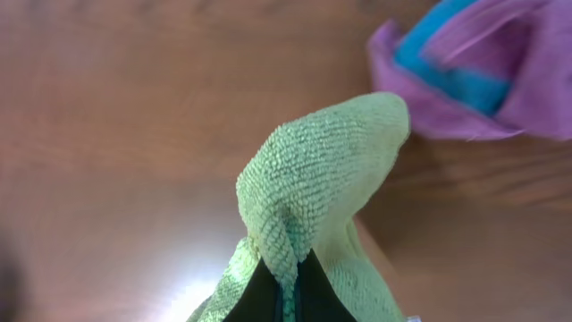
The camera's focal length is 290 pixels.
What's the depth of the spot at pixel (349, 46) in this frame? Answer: 390 millimeters
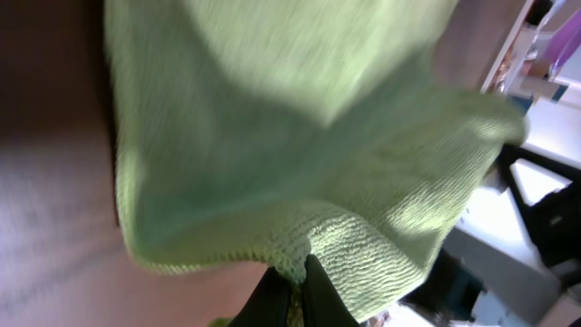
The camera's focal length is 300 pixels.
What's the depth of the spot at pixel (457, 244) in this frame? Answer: 3291 millimeters
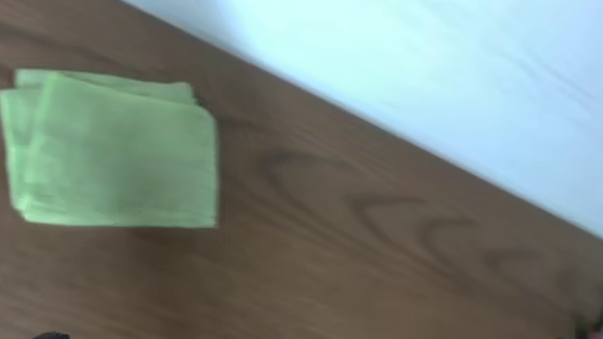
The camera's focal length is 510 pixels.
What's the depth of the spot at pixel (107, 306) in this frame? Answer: 385 millimeters
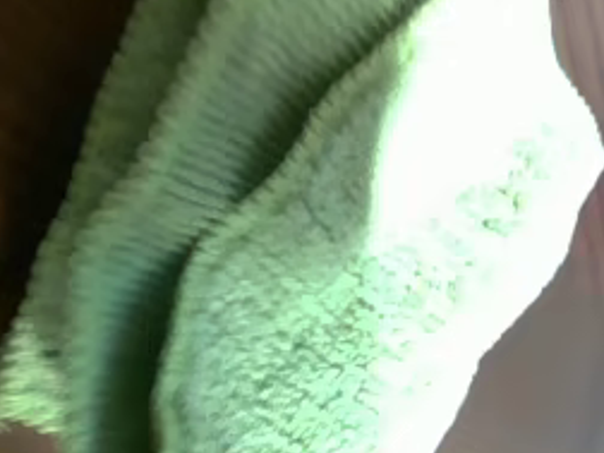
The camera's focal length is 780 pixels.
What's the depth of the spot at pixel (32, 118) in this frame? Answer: 117 millimeters
